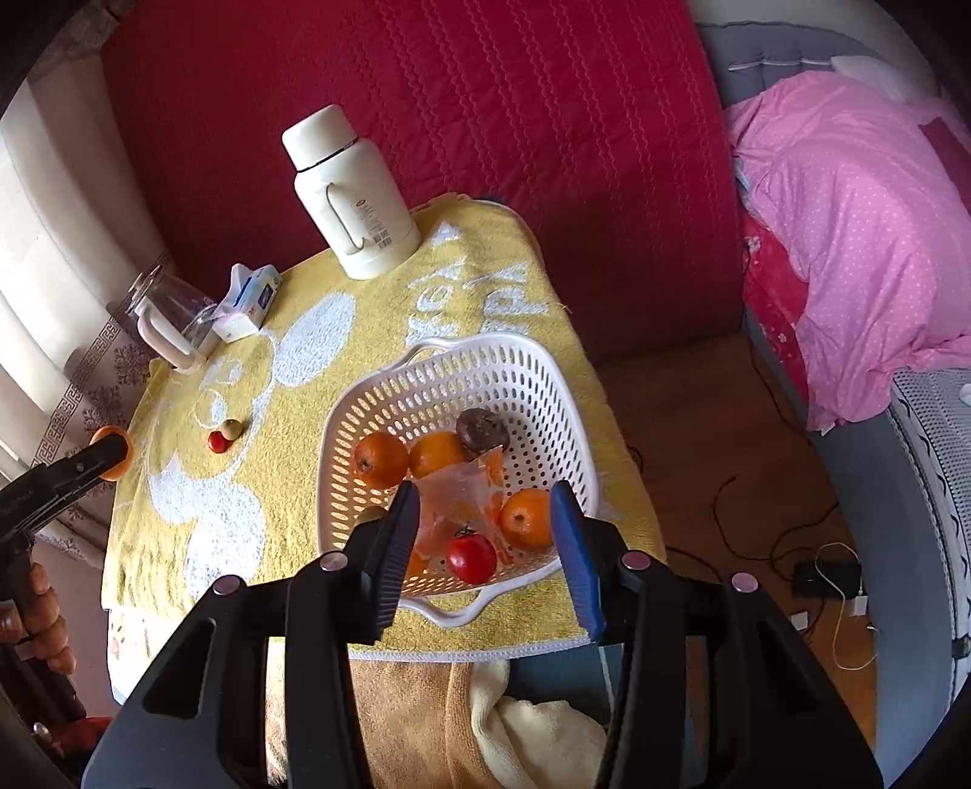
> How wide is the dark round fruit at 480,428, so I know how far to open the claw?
35 mm.
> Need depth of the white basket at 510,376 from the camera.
268 mm.
